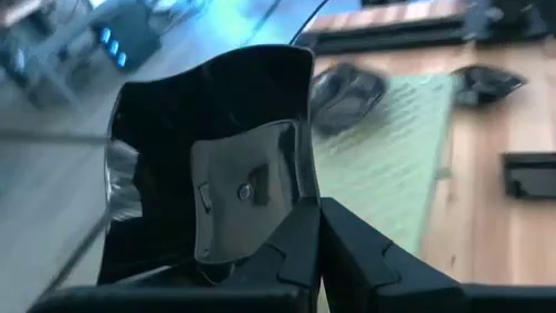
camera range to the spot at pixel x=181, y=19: 4.3 m
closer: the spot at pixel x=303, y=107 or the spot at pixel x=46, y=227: the spot at pixel x=303, y=107
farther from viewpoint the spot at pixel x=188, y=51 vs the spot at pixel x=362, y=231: the spot at pixel x=188, y=51
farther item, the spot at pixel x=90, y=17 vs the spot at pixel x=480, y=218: the spot at pixel x=90, y=17
